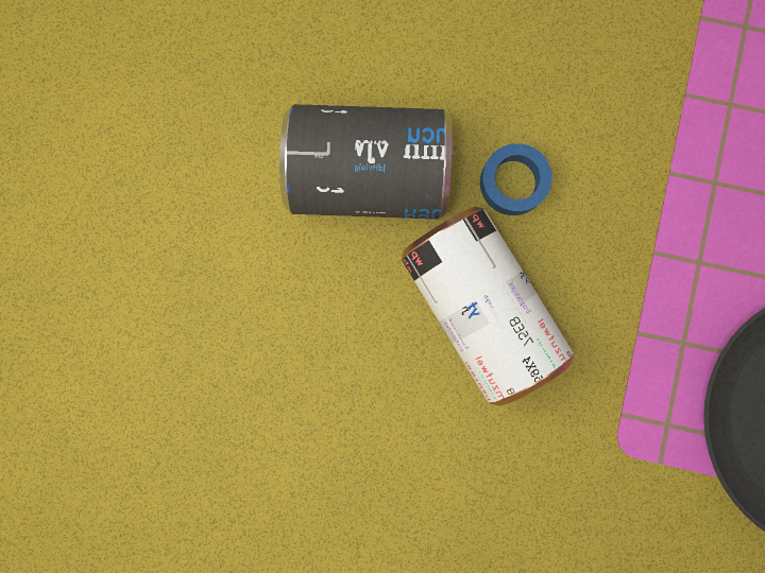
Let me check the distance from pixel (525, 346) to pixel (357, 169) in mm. 155 mm
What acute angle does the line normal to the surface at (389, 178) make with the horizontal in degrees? 62°
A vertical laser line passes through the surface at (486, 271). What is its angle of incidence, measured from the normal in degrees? 13°
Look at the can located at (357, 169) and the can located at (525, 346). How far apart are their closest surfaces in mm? 6 mm
